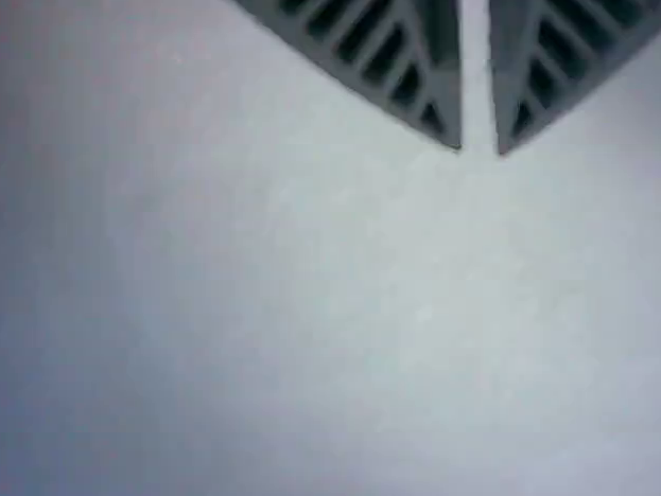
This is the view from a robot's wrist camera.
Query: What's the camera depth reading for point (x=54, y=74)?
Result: 23.5 centimeters.
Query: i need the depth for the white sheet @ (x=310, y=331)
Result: 18.5 centimeters.
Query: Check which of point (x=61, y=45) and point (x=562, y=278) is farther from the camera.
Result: Point (x=61, y=45).
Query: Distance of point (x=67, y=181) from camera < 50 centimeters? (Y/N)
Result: Y.
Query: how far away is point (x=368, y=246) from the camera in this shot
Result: 20.1 centimeters.
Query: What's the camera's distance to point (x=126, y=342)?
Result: 18.7 centimeters.
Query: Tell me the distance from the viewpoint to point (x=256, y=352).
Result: 18.2 centimeters.
